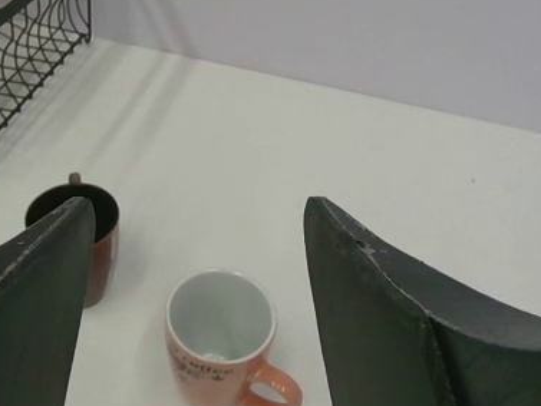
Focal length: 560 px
The vertical direction in the picture that takes the dark brown mug @ (102, 195) to the salmon mug @ (220, 332) is down.
In the image, the dark brown mug @ (102, 195) is, relative to the salmon mug @ (220, 332), on the left.
